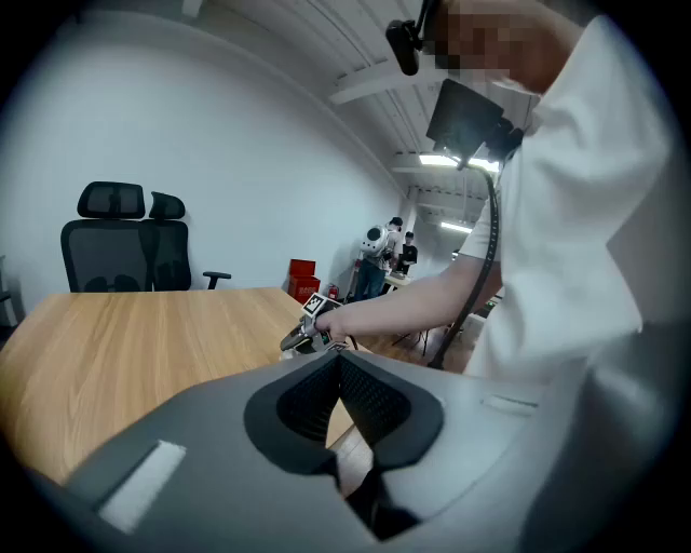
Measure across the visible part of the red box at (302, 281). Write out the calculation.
True size ~ 33.2 cm
Edge pixels: (290, 281), (319, 282)
Size in the image = sqrt((319 - 290)**2 + (282 - 281)**2) = 29 px
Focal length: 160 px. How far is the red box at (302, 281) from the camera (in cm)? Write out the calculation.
Depth = focal length * true size / size in the image = 160 * 33.2 / 29 = 183.2 cm
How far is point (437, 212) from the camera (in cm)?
357.3
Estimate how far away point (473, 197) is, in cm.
234.1
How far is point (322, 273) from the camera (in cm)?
211.8
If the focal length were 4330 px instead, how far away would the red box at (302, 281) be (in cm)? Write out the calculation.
Depth = focal length * true size / size in the image = 4330 * 33.2 / 29 = 4957.1 cm
